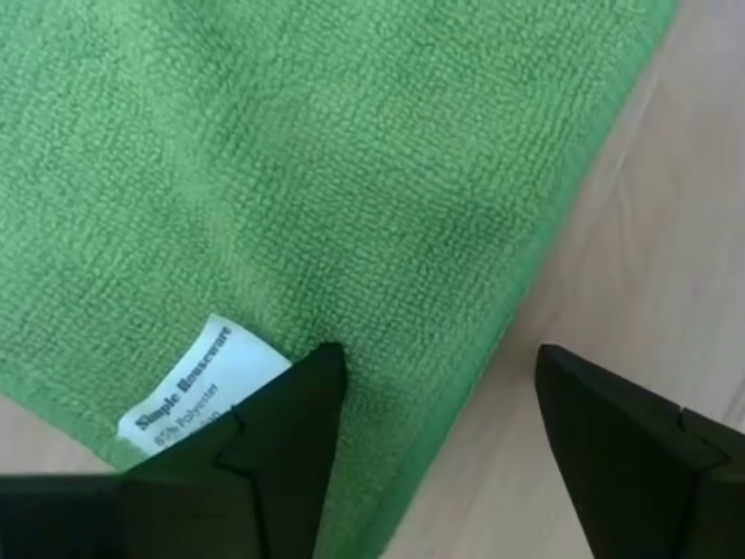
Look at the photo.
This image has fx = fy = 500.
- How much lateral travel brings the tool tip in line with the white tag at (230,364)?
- My estimate is 43 mm left.
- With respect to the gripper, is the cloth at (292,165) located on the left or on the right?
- It's left for the cloth at (292,165).
